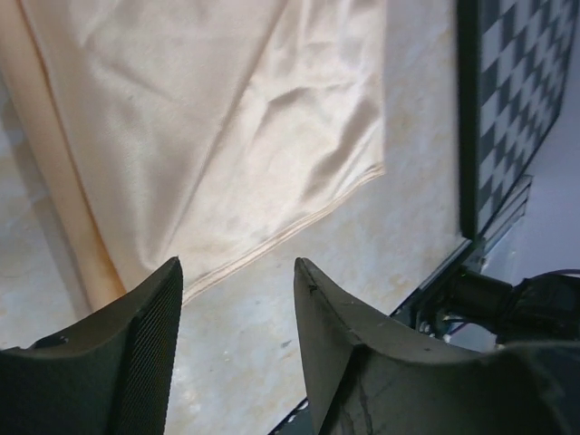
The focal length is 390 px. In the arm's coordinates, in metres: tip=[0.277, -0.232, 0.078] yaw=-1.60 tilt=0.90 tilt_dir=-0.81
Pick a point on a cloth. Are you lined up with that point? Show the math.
Cloth: at (217, 94)
Where the gripper would land if it went straight down: (155, 230)
Offset right in the image ≈ 0.036 m
Offset up in the image ≈ 0.065 m
Image right, in the arm's axes = (cos(yaw), sin(yaw)) = (cos(-1.60), sin(-1.60)) = (-0.029, -1.000)
Image up, in the arm's axes = (-sin(yaw), cos(yaw)) = (1.000, -0.029)
Move = offset right × image right + offset up × image up = 0.036 × (-0.029, -1.000) + 0.065 × (1.000, -0.029) = (0.064, -0.038) m
Target = tip + move = (0.277, -0.232) + (0.064, -0.038) = (0.341, -0.270) m
Length of the move = √(0.064² + (-0.038)²) = 0.074 m
Lined up (within 0.02 m)? 0.074 ≥ 0.02, so no
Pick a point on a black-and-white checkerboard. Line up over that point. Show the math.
Black-and-white checkerboard: at (526, 26)
Where the gripper would land if it went straight down: (155, 230)
Offset right in the image ≈ 0.426 m
Offset up in the image ≈ 0.140 m
Image right, in the arm's axes = (cos(yaw), sin(yaw)) = (cos(-1.60), sin(-1.60)) = (-0.029, -1.000)
Image up, in the arm's axes = (-sin(yaw), cos(yaw)) = (1.000, -0.029)
Move = offset right × image right + offset up × image up = 0.426 × (-0.029, -1.000) + 0.140 × (1.000, -0.029) = (0.128, -0.430) m
Target = tip + move = (0.277, -0.232) + (0.128, -0.430) = (0.405, -0.662) m
Length of the move = √(0.128² + (-0.430)²) = 0.449 m
Already lined up (within 0.02 m)? 0.449 ≥ 0.02, so no
